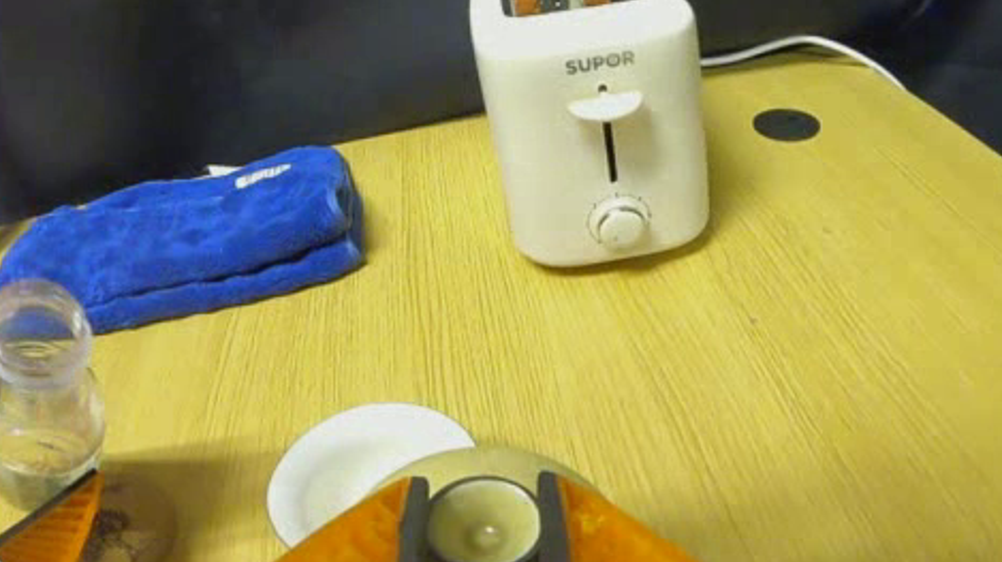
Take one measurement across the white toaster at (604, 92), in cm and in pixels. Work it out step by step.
Actual span ≈ 12.1 cm
Edges: (488, 115), (700, 75)
Apparent span = sqrt((700 - 488)^2 + (115 - 75)^2) = 216 px
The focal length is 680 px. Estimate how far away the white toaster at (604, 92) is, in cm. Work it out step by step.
Distance from the camera = focal length * actual span / apparent span = 680 * 12.1 / 216 = 38.1 cm
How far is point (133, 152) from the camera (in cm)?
64.9
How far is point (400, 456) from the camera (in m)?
0.27
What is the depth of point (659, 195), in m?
0.39
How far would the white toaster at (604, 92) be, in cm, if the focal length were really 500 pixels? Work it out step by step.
Distance from the camera = focal length * actual span / apparent span = 500 * 12.1 / 216 = 28.0 cm
